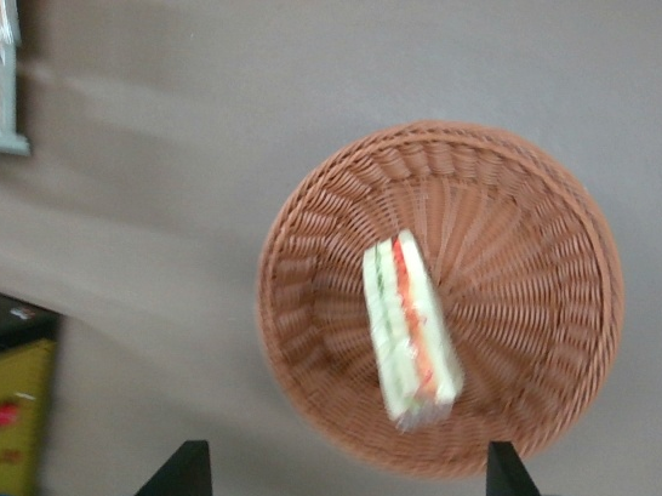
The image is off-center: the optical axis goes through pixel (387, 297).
(1) Tell me the x, y and z of the sandwich as seen from the camera, in millimeters, with x right, y down, z forward.
Solution: (17, 25, 336)
